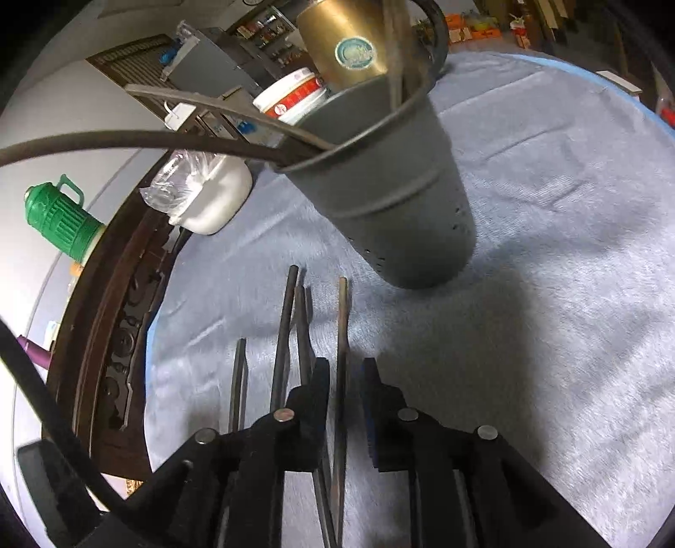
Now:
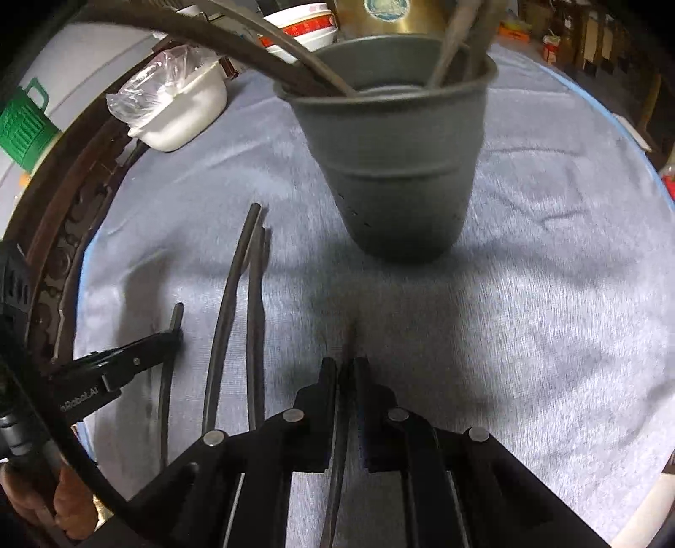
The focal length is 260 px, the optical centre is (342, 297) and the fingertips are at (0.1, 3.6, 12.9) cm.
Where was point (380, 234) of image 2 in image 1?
[396, 264]
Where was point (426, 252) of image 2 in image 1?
[445, 269]
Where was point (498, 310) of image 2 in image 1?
[526, 304]
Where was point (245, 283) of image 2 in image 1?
[295, 336]
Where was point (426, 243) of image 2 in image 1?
[441, 261]
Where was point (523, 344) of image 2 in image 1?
[561, 331]
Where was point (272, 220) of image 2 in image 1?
[311, 277]
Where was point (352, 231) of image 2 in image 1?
[376, 270]
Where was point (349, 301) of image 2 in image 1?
[386, 332]
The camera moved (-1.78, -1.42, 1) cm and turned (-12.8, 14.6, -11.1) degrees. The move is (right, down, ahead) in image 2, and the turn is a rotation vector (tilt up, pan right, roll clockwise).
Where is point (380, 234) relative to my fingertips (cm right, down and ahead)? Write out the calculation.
Match in image 1: (396, 264)
Lens distortion: small
With the camera's turn undone = (396, 264) rotated by (12.8, -14.6, 11.1) degrees = (341, 209)
Parallax in x = 341 - 380 = -39 px
Pixels from centre = 341 - 342 = -1 px
Depth = (focal length * move right - pixels from centre * move ahead) / parallax = (260 * (-1.78) - (-1) * 1) / (-39) = (-462.8 - (-1)) / (-39) = -461.8 / (-39) = 11.8 cm
Right of the camera = (x - centre x) * depth / focal length = (380 - 342) * 11.8 / 260 = 1.7 cm
Down from the camera = (y - centre y) * depth / focal length = (234 - 297) * 11.8 / 260 = -2.9 cm
From the fingertips = (right, down, depth) - fingertips = (1.7, -2.9, 11.8) - (0.1, 3.6, 12.9) = (1.6, -6.5, -1.1) cm
Between the fingers? no
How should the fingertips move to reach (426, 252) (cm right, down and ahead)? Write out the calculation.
Match in image 1: (445, 269)
Lens distortion: small
With the camera's turn undone = (445, 269) rotated by (12.8, -14.6, 11.1) degrees = (386, 226)
Parallax in x = 386 - 426 = -40 px
Pixels from centre = 386 - 342 = 44 px
Depth = (focal length * move right - pixels from centre * move ahead) / parallax = (260 * (-1.78) - 44 * 1) / (-40) = (-462.8 - 44) / (-40) = -506.8 / (-40) = 12.7 cm
Right of the camera ≈ 4.3 cm
Down from the camera ≈ -2.3 cm
From the fingertips = (right, down, depth) - fingertips = (4.3, -2.3, 12.7) - (0.1, 3.6, 12.9) = (4.2, -5.9, -0.2) cm
Between the fingers? no
